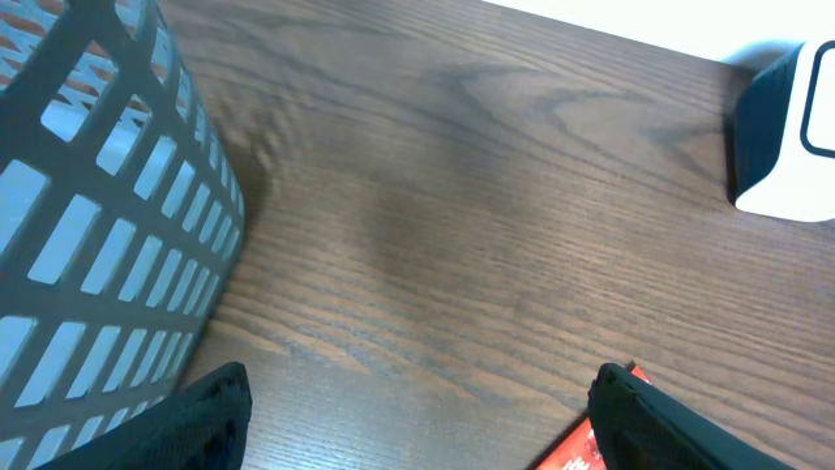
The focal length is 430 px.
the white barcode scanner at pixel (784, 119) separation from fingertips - 36.7 cm
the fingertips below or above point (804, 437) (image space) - above
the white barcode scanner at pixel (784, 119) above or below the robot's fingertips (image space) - above
